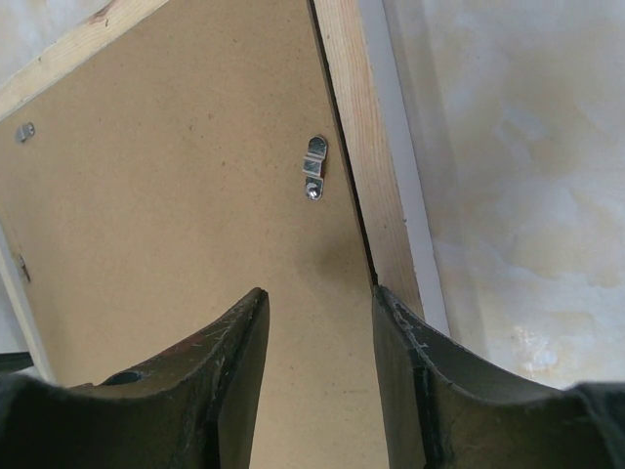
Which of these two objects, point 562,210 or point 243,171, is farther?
point 243,171

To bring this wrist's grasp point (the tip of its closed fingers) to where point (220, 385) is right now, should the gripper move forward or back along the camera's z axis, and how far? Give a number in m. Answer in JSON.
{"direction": "back", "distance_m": 0.066}

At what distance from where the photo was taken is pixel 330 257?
17.4cm

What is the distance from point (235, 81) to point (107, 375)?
0.770 ft

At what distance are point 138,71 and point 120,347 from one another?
17.6 cm

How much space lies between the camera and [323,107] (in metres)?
0.158

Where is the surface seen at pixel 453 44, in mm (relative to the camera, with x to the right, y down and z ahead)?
(46, -62, 135)

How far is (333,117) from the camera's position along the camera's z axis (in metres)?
0.156

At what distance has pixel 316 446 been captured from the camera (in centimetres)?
20.8

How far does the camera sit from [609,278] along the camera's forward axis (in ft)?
0.415

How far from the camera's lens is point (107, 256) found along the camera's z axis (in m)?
0.263

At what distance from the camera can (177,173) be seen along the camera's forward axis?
0.693ft

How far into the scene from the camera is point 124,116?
0.221m

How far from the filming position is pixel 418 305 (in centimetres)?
14.9

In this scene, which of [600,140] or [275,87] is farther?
[275,87]

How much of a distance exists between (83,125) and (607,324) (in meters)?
0.266

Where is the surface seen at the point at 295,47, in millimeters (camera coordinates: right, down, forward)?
(-6, -70, 158)

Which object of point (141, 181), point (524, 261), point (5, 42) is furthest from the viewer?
point (5, 42)

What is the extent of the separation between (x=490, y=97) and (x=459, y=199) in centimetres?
3.5

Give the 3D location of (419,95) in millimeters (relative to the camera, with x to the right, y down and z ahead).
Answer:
(37, -48, 145)

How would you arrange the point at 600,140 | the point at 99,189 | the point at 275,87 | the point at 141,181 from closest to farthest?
the point at 600,140 → the point at 275,87 → the point at 141,181 → the point at 99,189

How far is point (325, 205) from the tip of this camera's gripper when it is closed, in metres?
0.038

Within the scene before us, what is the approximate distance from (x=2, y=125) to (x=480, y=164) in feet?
1.011

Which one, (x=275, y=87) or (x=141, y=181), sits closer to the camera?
(x=275, y=87)

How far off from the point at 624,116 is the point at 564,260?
0.150ft

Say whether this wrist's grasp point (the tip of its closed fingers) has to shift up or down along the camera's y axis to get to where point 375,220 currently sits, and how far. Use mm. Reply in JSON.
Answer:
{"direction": "up", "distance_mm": 27}

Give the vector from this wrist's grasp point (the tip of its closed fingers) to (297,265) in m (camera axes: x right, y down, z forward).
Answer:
(-0.009, -0.008, 0.036)
